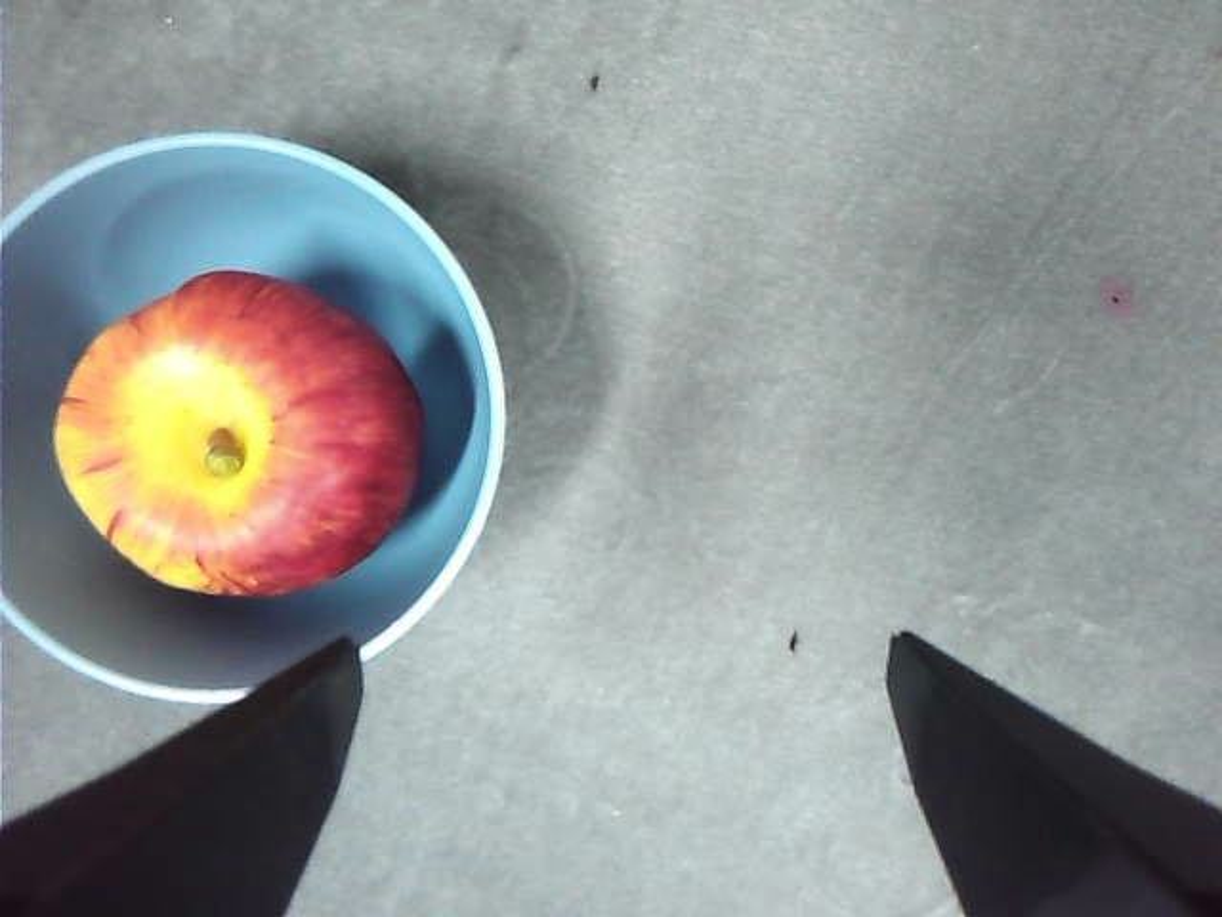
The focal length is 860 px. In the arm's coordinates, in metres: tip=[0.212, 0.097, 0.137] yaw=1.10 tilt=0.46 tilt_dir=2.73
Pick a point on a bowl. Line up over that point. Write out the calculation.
Bowl: at (231, 191)
Spot straight below the gripper: (639, 597)
Offset right in the picture ~ -0.097 m
Offset up in the picture ~ 0.099 m
Picture right, in the arm's axes = (cos(yaw), sin(yaw)) = (cos(1.10), sin(1.10)) = (0.454, 0.891)
Picture up, in the arm's axes = (-sin(yaw), cos(yaw)) = (-0.891, 0.454)
Move = offset right * picture right + offset up * picture up = -0.097 * (0.454, 0.891) + 0.099 * (-0.891, 0.454) = (-0.132, -0.041) m
Goal = tip + move = (0.212, 0.097) + (-0.132, -0.041) = (0.080, 0.056) m
Distance to move = sqrt((-0.132)**2 + (-0.041)**2) = 0.138 m
Lined up to begin with (within 0.02 m)? 0.138 >= 0.02, so no
